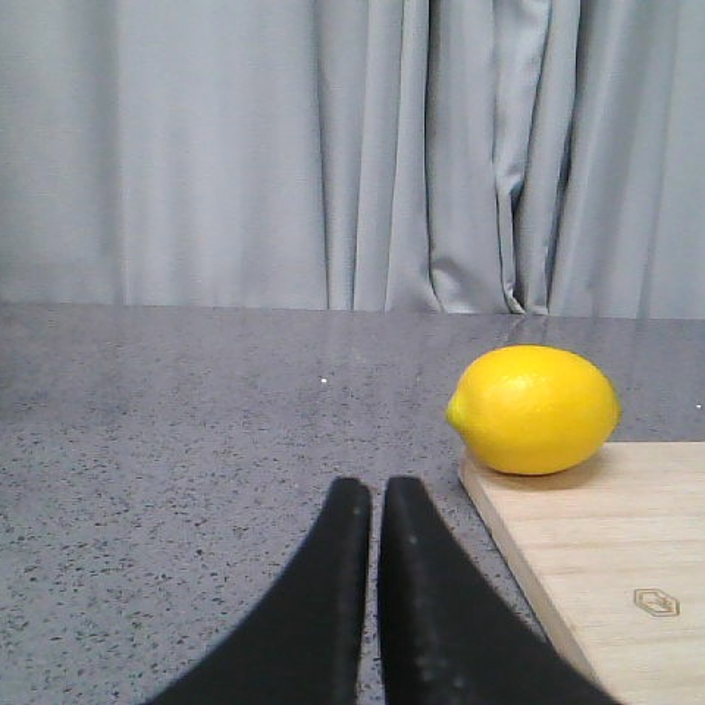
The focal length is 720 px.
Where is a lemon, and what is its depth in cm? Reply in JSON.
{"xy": [532, 410], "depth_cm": 34.3}
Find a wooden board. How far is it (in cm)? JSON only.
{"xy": [649, 551], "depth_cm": 31.6}
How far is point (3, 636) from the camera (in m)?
0.269
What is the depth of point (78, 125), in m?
0.654
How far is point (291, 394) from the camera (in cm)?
51.2
